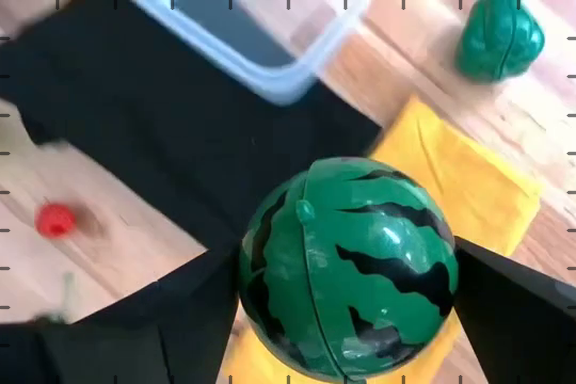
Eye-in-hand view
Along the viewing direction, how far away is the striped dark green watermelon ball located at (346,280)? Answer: 75 mm.
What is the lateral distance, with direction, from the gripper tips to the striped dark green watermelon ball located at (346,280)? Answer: Left by 4 mm.
